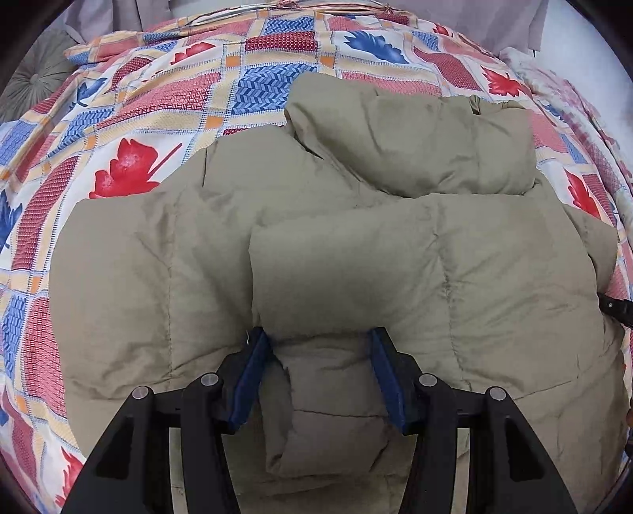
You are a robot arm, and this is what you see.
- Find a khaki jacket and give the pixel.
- (355,256)
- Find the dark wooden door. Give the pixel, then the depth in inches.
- I don't see a dark wooden door.
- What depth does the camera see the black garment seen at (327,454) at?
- I can't find the black garment in this picture.
